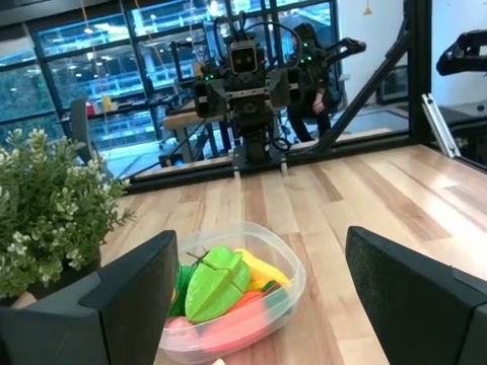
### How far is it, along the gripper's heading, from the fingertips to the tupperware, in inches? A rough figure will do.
5

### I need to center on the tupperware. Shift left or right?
left

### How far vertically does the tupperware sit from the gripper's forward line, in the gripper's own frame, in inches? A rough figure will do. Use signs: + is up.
-7

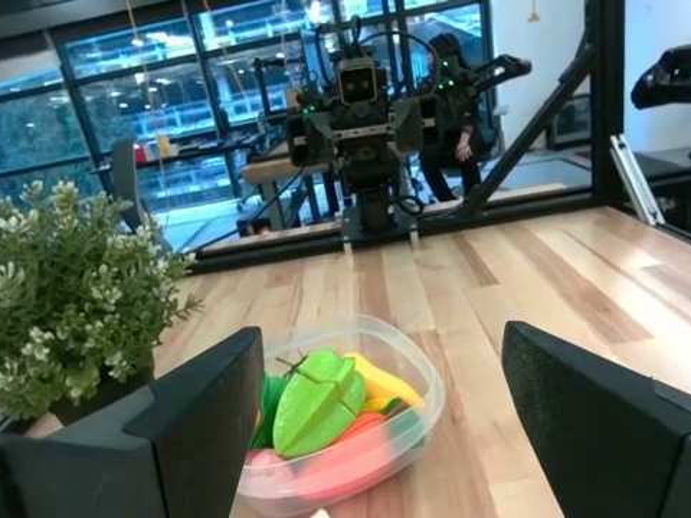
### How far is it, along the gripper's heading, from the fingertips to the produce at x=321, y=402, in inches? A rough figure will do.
6

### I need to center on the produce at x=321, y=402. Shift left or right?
left

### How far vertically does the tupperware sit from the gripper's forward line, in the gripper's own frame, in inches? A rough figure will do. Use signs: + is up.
-7

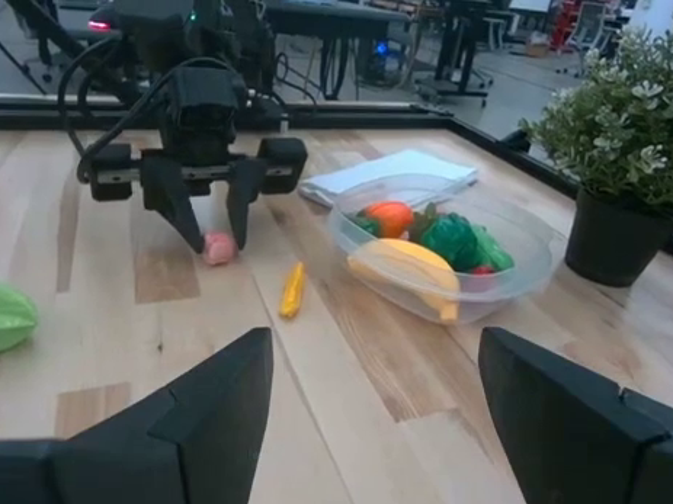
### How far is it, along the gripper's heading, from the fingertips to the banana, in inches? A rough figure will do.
9

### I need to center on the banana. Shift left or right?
right

